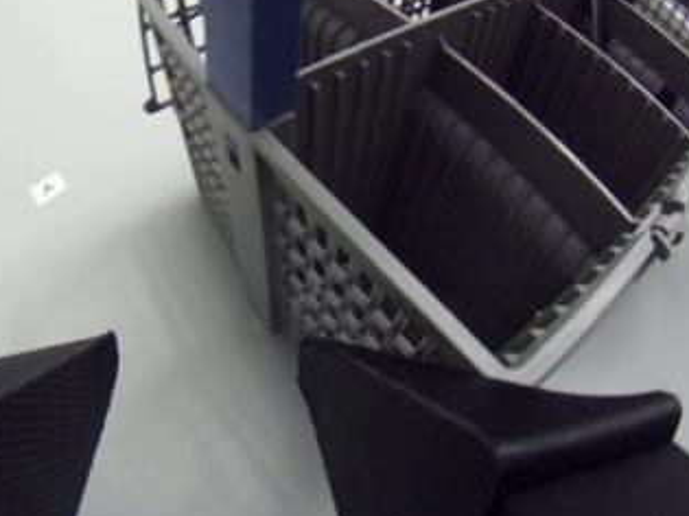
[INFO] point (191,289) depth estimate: 20.1 cm.
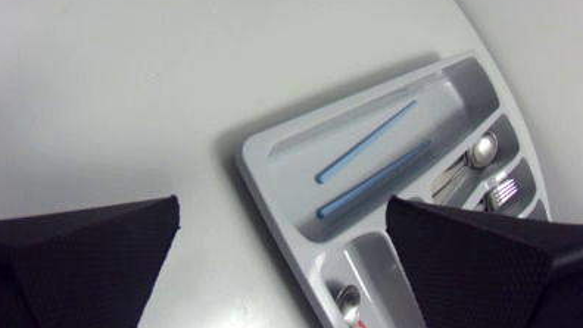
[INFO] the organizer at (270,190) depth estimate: 20.7 cm.
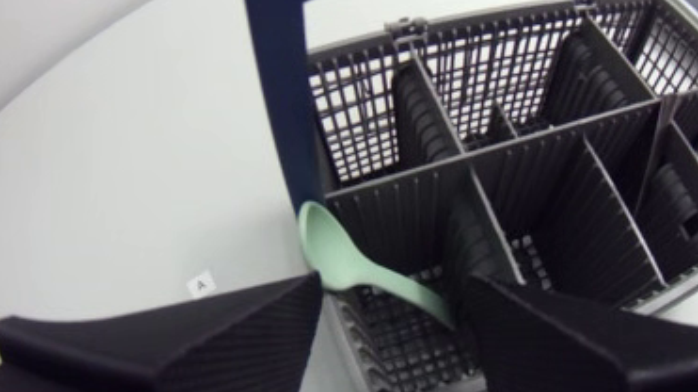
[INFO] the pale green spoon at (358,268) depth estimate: 13.8 cm.
